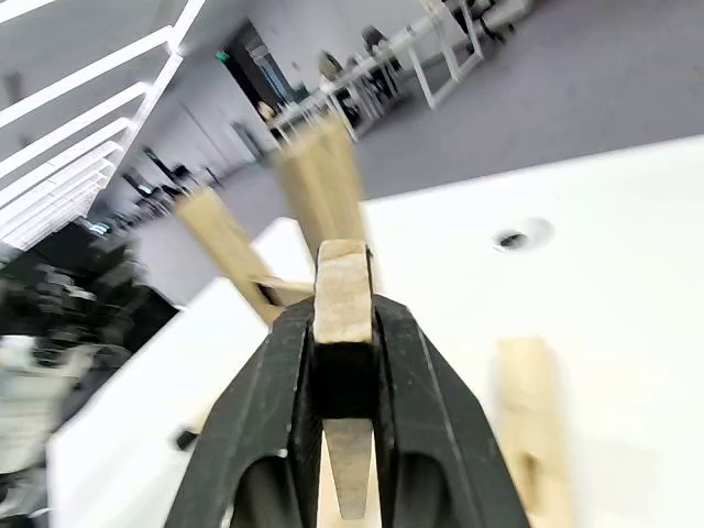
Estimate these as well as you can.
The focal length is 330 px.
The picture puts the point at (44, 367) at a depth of 28.7 cm.
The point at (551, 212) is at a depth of 36.8 cm.
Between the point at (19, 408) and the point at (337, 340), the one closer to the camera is the point at (337, 340).
